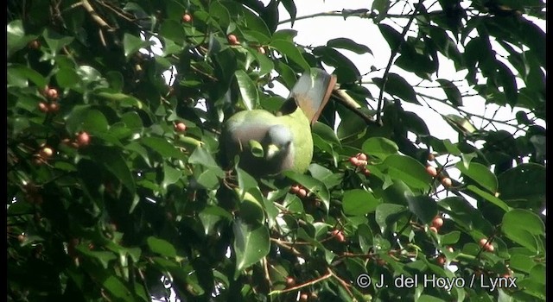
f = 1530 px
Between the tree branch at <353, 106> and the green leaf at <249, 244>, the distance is 0.51 metres.
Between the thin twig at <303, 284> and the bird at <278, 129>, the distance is 0.21 metres.
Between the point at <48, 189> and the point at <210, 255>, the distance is 0.26 metres.
